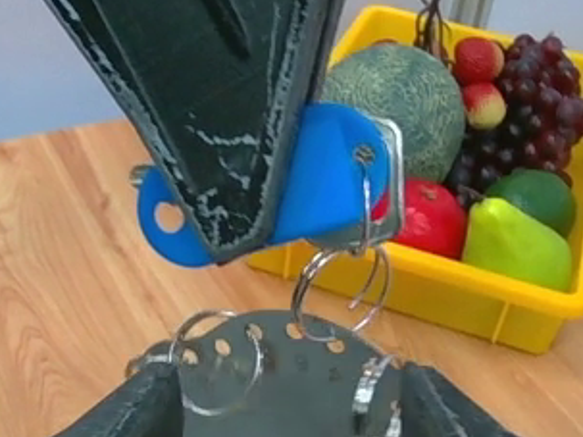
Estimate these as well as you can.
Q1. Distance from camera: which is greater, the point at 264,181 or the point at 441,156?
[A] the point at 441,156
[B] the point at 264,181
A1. A

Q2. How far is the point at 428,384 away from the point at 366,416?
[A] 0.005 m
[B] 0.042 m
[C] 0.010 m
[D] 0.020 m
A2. B

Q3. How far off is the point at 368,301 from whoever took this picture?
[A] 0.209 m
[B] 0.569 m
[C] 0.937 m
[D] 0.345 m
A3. B

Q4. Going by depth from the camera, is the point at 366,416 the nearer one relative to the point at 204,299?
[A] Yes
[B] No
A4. A

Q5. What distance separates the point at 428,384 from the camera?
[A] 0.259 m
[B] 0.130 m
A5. B

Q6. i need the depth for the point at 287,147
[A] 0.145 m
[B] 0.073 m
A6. A

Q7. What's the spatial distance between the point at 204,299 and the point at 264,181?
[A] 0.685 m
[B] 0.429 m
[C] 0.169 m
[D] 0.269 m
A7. B

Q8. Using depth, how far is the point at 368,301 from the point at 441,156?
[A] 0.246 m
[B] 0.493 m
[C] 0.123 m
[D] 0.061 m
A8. C

